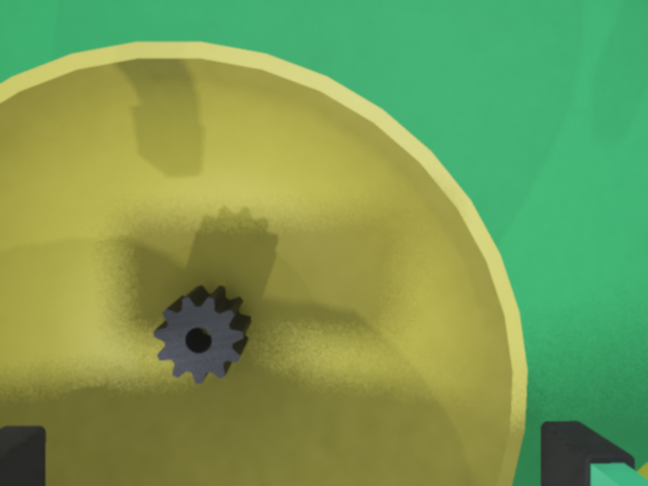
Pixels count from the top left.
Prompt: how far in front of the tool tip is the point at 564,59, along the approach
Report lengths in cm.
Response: 4.1 cm

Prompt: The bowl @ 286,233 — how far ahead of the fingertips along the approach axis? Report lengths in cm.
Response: 4.5 cm

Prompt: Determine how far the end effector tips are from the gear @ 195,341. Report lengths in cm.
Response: 5.4 cm

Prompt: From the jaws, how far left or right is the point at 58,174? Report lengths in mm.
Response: Left: 60 mm

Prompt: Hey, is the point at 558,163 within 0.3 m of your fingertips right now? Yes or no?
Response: Yes

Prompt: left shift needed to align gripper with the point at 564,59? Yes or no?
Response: No

